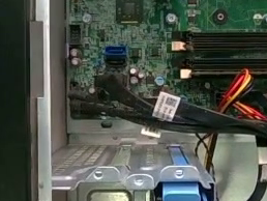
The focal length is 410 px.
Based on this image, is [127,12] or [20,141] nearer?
[20,141]

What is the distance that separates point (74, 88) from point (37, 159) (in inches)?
5.91

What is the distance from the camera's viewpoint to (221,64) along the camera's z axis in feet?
1.034

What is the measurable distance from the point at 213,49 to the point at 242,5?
4.3 centimetres

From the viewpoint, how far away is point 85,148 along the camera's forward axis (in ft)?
1.015

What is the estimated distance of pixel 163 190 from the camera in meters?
0.182

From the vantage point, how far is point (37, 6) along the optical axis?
0.174 m

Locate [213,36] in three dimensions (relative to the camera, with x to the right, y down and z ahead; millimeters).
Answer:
(62, -49, 315)

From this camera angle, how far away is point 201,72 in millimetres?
298

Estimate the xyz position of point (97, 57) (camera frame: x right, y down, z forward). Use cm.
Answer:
(-2.8, -3.4, 32.3)

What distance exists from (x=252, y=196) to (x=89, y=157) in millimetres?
117

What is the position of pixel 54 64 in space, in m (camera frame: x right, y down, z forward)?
(-0.055, -0.025, 0.286)

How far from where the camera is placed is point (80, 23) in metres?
0.323

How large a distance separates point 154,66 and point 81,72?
0.058 metres

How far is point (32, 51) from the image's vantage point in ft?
0.565

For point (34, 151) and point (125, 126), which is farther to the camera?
point (125, 126)

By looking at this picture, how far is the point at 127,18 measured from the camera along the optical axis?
0.322 metres

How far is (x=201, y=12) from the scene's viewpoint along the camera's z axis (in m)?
0.321

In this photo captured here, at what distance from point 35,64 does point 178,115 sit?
0.359 ft

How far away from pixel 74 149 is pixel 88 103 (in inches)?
1.56
